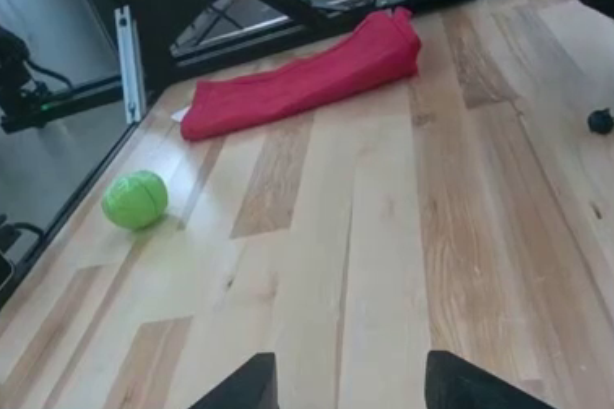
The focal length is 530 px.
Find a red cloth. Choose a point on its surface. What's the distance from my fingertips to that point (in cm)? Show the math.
Where the fingertips would meet: at (355, 370), depth: about 10.9 cm
Red cloth: at (237, 104), depth: about 53.7 cm
Ahead = object depth - fingertip depth = 53.7 - 10.9 = 42.8 cm
Right of the fingertips: about -7.8 cm
Down from the fingertips: about -19.8 cm
Straight-line distance = sqrt(ahead^2 + right^2 + down^2) = sqrt(42.8^2 + (-7.8)^2 + (-19.8)^2) = 47.8 cm
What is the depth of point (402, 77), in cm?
49.3
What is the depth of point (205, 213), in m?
0.413
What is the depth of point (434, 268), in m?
0.287
